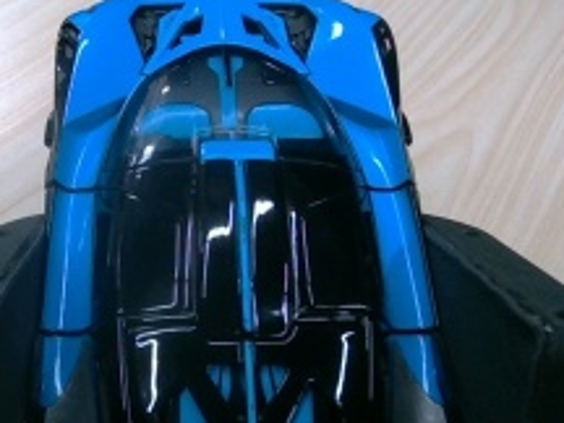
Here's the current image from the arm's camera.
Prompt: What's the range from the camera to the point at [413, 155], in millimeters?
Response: ~302 millimeters

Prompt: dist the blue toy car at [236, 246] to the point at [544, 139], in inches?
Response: ~11.4 inches

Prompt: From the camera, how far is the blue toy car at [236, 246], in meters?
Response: ~0.081 meters

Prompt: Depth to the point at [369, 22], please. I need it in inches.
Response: ~4.2 inches

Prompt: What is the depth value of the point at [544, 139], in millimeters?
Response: ~330 millimeters

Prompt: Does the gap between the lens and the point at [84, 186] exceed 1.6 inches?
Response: yes

